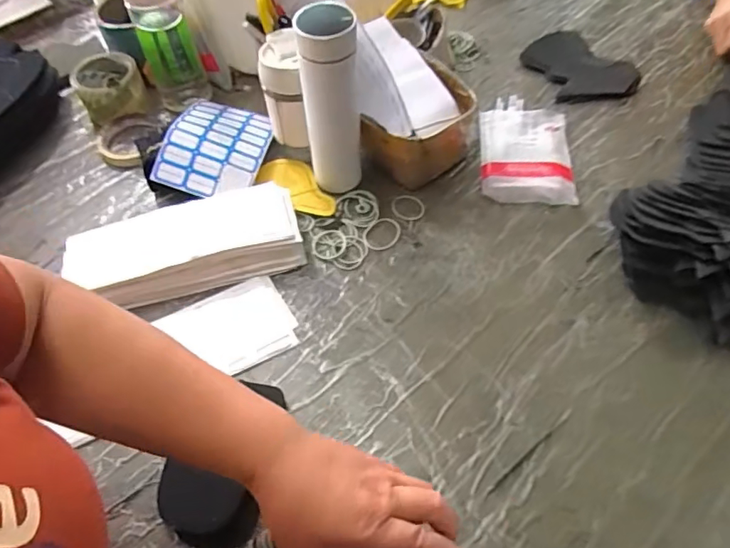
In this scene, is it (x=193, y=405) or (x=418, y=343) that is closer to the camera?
(x=193, y=405)

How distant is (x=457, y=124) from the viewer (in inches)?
25.20

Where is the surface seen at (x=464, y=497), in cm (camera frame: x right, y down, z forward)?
(9.2, 20.8, 48.5)

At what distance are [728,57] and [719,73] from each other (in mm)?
25

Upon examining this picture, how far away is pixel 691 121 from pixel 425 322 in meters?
0.500

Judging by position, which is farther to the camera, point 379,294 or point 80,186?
point 80,186

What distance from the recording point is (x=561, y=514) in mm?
474

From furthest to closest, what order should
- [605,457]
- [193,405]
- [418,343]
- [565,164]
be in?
[565,164]
[418,343]
[605,457]
[193,405]

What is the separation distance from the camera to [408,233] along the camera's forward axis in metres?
0.660

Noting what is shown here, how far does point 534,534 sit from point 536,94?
1.992ft

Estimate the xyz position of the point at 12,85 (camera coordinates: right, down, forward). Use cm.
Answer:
(-49.0, -26.2, 72.5)

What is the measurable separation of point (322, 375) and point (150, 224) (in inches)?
10.88

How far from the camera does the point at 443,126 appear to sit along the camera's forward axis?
647 millimetres

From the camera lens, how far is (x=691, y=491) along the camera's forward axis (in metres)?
0.478

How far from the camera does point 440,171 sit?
2.269 ft

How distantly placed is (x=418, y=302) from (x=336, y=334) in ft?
0.339

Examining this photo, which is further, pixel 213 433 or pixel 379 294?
pixel 379 294

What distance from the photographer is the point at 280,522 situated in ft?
1.159

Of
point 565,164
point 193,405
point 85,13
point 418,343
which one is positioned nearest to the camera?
point 193,405

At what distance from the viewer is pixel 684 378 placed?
0.540 m

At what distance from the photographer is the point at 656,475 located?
1.601 ft

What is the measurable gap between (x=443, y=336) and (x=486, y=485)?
160 millimetres

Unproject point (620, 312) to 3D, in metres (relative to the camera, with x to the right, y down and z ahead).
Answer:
(0.289, 0.044, 0.590)
